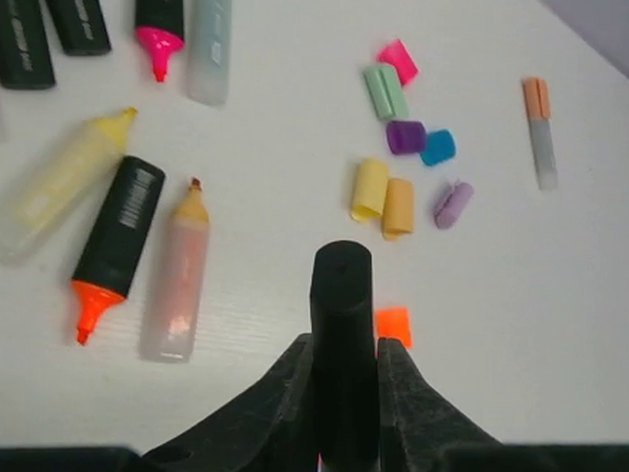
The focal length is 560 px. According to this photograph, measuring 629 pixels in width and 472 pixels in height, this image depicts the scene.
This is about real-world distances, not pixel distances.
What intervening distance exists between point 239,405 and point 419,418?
3.1 centimetres

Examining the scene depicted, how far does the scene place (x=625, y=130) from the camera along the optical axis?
723mm

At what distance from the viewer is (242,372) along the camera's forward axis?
33.1 centimetres

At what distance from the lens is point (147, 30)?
12.67 inches

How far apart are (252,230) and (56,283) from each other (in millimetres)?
115

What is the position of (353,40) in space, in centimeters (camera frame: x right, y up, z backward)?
(3.1, 14.7, -43.5)

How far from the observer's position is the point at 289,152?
0.38m

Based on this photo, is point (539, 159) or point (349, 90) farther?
point (539, 159)

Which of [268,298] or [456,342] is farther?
[456,342]

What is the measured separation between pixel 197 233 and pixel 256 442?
0.25 m

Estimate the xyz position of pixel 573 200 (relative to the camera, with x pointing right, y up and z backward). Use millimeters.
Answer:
(292, 40, -608)

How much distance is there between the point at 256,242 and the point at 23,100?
140 mm

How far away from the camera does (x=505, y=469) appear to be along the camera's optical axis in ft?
0.10

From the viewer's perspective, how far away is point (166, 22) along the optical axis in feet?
1.07

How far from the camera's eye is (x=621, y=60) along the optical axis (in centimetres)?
72.6

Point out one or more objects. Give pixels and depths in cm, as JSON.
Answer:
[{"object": "black-barrelled pen", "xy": [342, 293], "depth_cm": 10.7}]

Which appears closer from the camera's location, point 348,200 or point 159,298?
point 159,298

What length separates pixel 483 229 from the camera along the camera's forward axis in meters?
0.50
